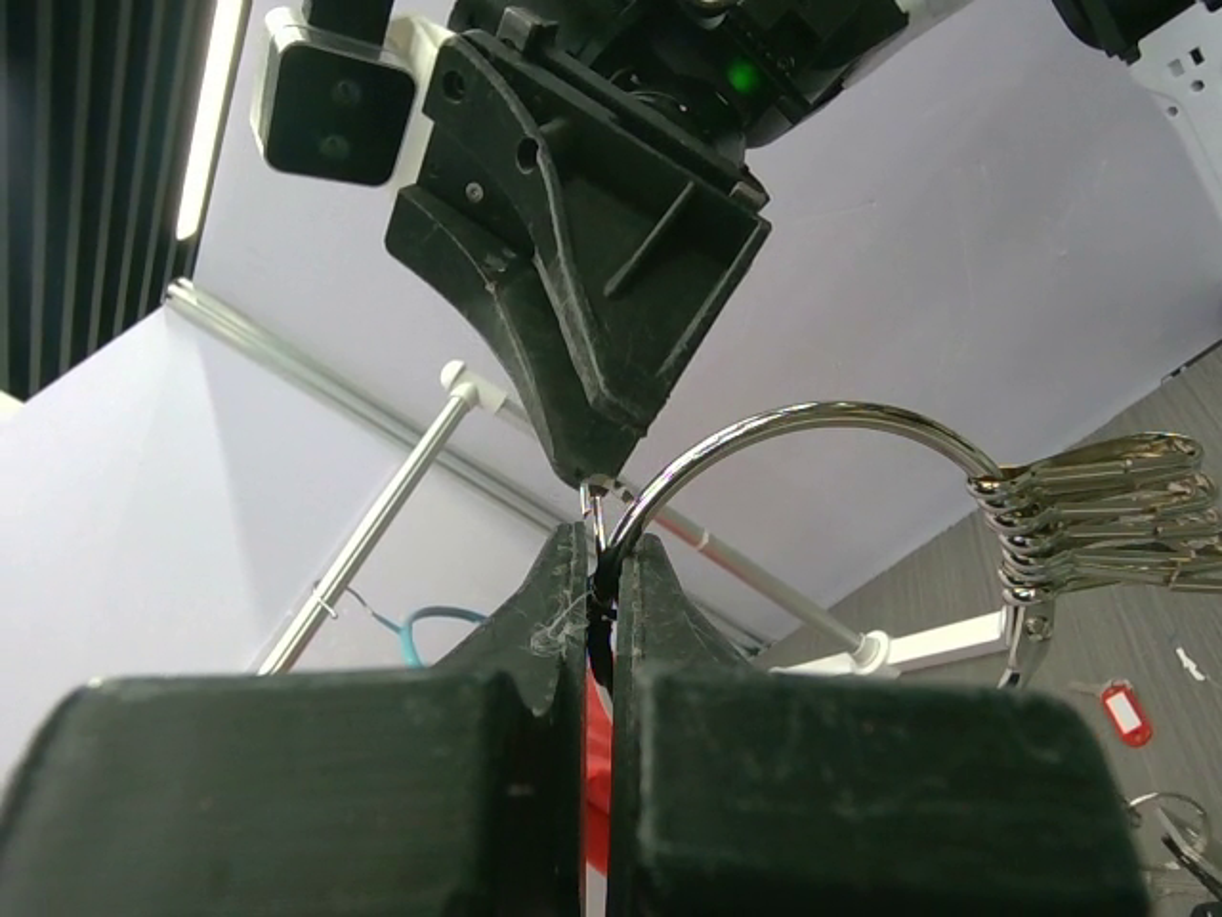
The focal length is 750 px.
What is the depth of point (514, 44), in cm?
20.3
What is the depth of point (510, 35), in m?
0.20
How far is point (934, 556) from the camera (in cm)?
84.3
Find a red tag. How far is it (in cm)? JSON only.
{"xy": [1127, 715], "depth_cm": 53.7}
